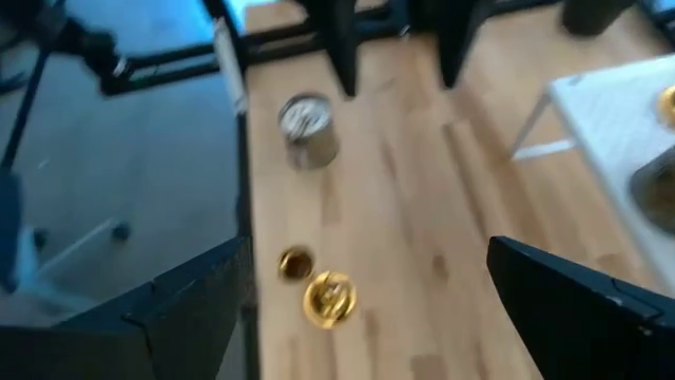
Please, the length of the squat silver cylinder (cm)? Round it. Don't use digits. eleven centimetres
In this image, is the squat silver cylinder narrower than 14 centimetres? yes
